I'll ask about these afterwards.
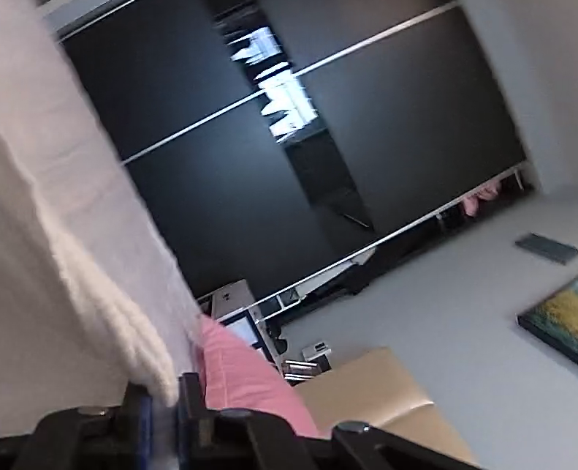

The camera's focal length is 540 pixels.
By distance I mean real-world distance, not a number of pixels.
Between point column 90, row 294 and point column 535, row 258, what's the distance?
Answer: 8.0 feet
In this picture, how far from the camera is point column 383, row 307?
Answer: 8.5 feet
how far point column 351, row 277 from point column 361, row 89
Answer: 3.0 feet
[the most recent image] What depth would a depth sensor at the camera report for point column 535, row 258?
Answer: 7.4 feet
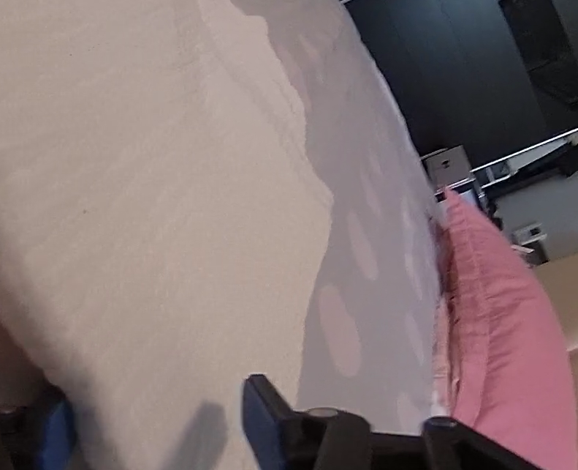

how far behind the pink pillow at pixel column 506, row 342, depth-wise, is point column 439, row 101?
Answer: 5.0 feet
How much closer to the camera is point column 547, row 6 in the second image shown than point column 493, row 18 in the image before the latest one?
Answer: 1.7 feet
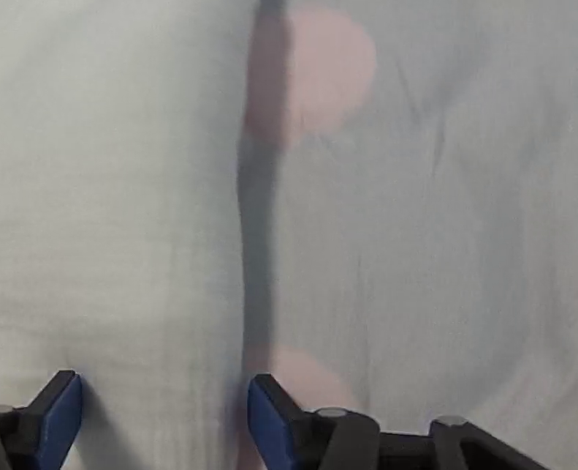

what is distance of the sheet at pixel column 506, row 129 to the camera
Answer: 0.6 feet
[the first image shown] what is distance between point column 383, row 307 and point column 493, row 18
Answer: 5.2 feet
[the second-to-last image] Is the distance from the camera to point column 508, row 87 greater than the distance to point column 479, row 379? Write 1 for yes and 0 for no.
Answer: 1
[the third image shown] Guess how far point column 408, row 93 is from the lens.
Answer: 0.6 feet
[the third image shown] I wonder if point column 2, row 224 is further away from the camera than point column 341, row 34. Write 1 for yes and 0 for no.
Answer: 0
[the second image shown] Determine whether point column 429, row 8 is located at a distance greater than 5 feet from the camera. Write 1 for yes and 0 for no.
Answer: 1
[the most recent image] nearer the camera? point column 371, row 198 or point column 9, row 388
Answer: point column 9, row 388
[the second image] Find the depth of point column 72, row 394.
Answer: 0.4 feet
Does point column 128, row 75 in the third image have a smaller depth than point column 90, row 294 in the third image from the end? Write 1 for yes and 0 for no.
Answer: 0
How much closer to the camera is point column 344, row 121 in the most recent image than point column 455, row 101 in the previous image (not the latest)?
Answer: 6.9 feet
